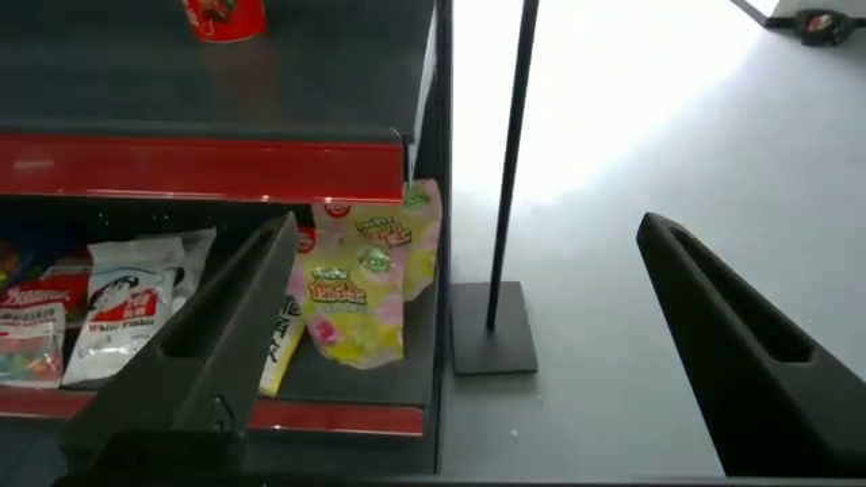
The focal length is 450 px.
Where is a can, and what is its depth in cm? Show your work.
Location: (236, 25)
Edge pixels: (190, 20), (264, 20)
Size in the image = 264 - 190 = 74 px
Physical size: about 6.1 cm
Distance from the camera = focal length * physical size / size in the image = 450 * 6.1 / 74 = 37.1 cm
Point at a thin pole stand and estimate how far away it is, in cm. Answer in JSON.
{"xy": [494, 346], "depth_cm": 116.7}
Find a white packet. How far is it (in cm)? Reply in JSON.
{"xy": [130, 288], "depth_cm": 67.3}
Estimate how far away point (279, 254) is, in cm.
11.3
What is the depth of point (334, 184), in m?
0.290
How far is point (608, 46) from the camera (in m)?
2.227
